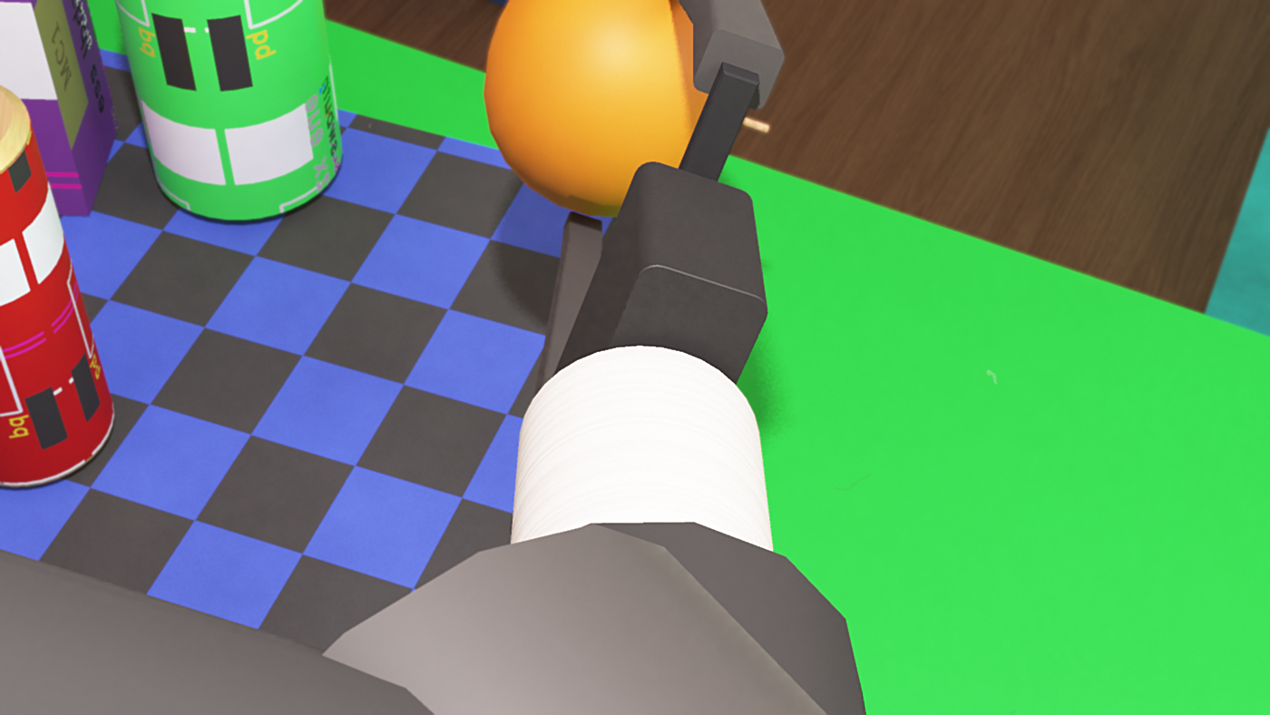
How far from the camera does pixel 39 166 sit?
53.9cm

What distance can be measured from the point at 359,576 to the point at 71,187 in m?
0.203

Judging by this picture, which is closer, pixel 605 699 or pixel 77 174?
pixel 605 699

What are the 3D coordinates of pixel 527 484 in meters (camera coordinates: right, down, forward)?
(-0.020, 0.024, 0.347)

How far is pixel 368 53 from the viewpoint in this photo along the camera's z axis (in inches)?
30.02

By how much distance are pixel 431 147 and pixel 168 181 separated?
0.333 feet

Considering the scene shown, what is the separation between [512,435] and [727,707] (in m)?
0.385

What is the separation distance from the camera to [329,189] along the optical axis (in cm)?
70.6

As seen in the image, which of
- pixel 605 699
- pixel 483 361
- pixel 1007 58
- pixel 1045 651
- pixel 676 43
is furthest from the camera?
pixel 1007 58

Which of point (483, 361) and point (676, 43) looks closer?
point (676, 43)

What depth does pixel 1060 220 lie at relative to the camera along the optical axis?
1733 mm

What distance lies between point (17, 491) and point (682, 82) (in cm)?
26.4

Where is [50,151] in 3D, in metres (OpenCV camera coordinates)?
(-0.210, -0.074, 0.670)

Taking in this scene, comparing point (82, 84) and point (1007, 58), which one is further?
point (1007, 58)

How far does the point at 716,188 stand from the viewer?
1.316 feet

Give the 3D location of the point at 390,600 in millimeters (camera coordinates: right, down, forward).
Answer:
(-76, 75, 580)

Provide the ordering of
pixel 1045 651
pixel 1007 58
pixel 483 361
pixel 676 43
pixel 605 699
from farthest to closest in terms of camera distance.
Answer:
pixel 1007 58 → pixel 483 361 → pixel 1045 651 → pixel 676 43 → pixel 605 699

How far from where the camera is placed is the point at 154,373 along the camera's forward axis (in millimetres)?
642

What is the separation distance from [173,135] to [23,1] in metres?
0.070

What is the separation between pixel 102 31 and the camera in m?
0.770

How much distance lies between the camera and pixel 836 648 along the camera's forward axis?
0.296m

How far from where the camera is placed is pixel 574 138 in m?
0.510

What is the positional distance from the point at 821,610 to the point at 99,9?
574 millimetres
